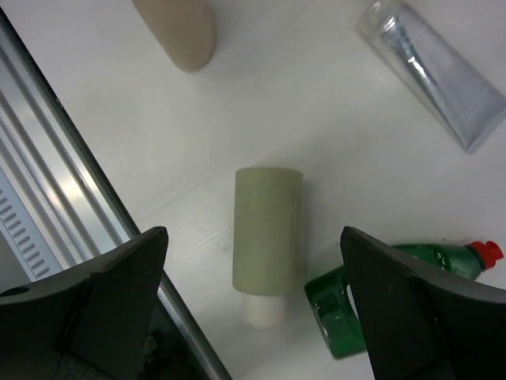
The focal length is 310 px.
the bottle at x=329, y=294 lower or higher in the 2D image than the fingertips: lower
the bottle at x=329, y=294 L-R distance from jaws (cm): right 8
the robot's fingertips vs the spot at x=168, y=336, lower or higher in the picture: higher
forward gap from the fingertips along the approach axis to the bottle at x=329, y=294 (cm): 4
